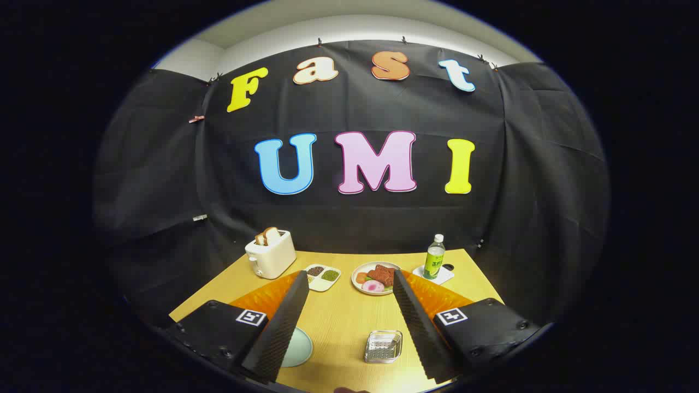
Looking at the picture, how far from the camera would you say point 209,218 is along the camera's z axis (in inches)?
34.86

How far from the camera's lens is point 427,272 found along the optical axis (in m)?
0.55

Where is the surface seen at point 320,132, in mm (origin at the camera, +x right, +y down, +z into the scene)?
(-153, -371, 750)

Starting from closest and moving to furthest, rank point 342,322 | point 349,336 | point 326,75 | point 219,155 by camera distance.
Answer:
point 349,336
point 342,322
point 326,75
point 219,155

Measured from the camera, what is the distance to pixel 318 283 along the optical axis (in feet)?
1.98

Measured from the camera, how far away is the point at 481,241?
2.839ft

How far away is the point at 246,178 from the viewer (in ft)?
2.74

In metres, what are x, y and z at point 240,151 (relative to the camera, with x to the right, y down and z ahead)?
(-0.615, -0.326, 0.794)

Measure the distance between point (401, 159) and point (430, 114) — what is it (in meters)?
0.30

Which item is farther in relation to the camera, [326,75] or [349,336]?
[326,75]

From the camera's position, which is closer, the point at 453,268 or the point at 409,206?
the point at 453,268

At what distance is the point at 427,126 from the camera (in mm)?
710

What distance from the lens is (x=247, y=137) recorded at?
771 millimetres

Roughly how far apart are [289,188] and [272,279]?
48.9 cm

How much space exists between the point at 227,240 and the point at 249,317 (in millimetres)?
1202

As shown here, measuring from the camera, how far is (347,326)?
39.5cm

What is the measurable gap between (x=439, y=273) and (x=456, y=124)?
0.78 m
